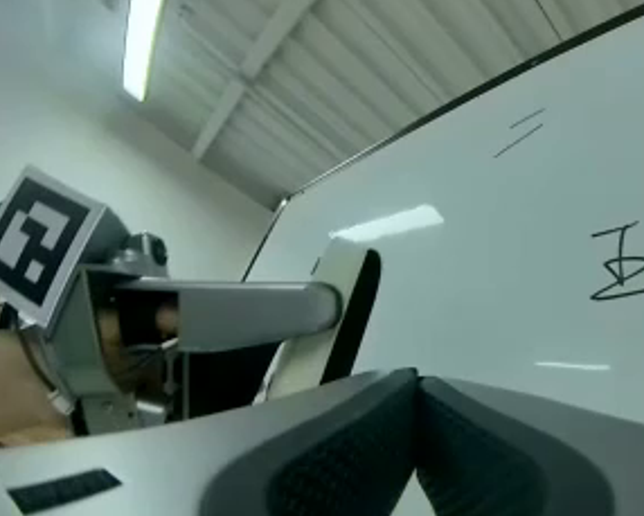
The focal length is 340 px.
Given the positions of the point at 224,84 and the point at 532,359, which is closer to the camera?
the point at 532,359

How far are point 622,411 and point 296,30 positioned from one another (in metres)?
2.035

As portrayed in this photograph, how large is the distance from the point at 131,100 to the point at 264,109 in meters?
1.381

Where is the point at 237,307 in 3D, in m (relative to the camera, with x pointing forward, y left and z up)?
(0.157, 0.038, -0.022)

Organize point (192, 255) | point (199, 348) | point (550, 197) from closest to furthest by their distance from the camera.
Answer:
point (199, 348)
point (550, 197)
point (192, 255)

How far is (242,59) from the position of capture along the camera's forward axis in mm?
1999

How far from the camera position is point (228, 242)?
122.20 inches

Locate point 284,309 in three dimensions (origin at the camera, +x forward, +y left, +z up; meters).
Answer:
(0.161, 0.017, -0.024)

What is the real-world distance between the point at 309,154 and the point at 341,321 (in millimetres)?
2582

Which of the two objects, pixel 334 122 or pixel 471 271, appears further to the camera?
pixel 334 122

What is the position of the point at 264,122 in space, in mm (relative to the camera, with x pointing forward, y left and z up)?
(2491, 462, 991)

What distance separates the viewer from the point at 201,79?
232.0 centimetres

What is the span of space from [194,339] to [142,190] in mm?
3105

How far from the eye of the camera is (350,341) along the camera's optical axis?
0.175 m

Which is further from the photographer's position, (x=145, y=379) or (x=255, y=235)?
(x=255, y=235)

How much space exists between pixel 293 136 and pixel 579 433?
261.8 cm

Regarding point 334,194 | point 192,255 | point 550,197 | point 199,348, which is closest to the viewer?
point 199,348

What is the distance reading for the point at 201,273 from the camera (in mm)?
2977

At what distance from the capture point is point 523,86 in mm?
278

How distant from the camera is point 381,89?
5.772ft

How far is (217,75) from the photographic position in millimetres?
2214

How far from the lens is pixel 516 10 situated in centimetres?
103.1

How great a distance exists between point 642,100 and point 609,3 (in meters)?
1.406
